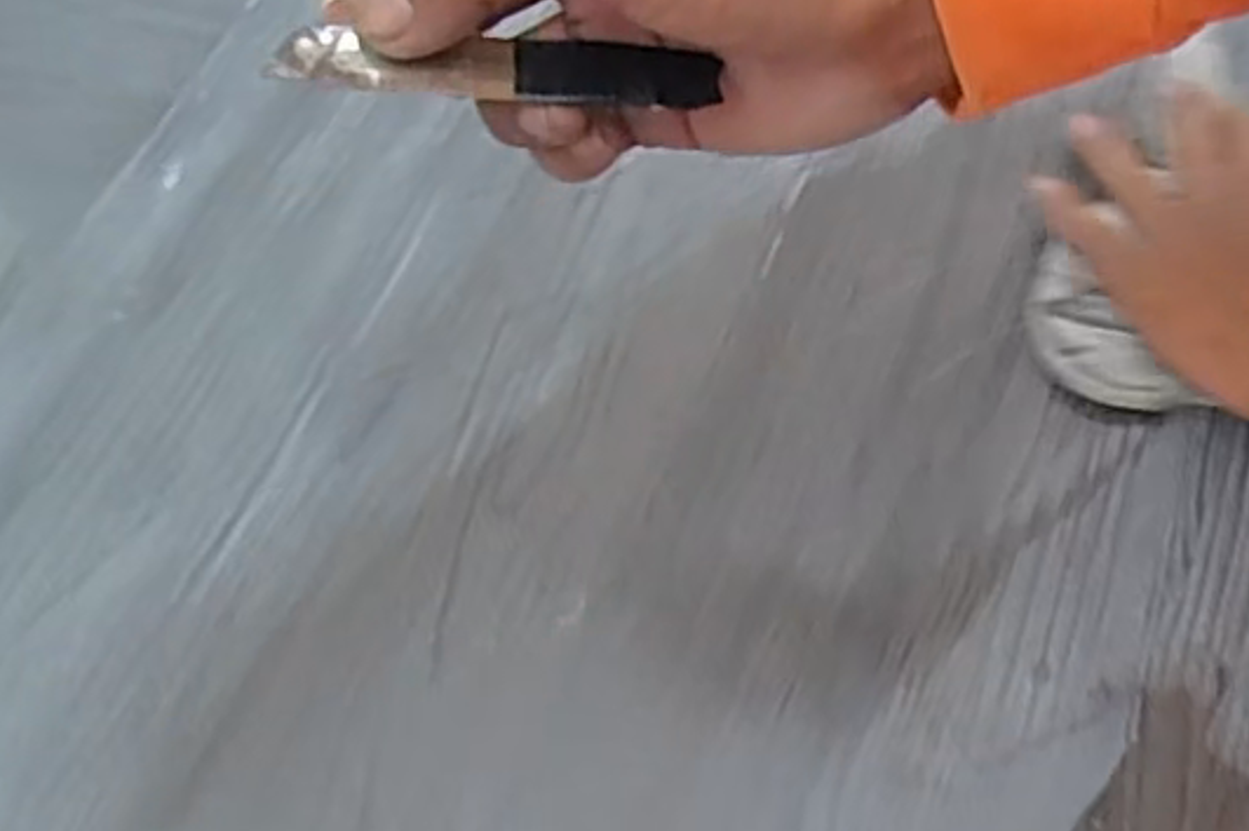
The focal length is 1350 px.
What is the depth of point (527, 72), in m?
0.32
